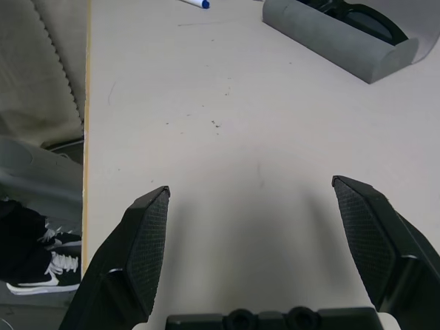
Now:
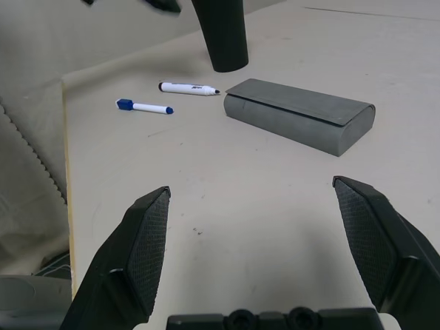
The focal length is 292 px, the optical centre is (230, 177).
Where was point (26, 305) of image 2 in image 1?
[24, 169]
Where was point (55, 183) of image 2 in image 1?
[64, 69]
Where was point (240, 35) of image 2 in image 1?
out of view
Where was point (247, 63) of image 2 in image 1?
out of view
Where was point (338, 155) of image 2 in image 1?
[370, 82]
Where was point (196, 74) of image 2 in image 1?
out of view
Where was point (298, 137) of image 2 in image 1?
[333, 57]
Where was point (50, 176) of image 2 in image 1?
[60, 60]
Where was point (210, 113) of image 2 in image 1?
[244, 15]
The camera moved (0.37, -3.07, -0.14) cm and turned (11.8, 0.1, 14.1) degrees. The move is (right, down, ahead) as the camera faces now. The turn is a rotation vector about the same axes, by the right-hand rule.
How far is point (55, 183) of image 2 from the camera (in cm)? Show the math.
Same point in image 1: (64, 69)
Lens distortion: small
With the camera's turn undone = (64, 69) rotated by (-11.8, -0.1, -14.1) degrees = (56, 174)
Shift in y = 174 - 183 = -9 px, too small to triangulate
Estimated depth ~ 95.8 cm
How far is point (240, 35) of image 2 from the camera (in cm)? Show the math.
Same point in image 1: out of view, so can't triangulate
Estimated depth ~ 40.0 cm
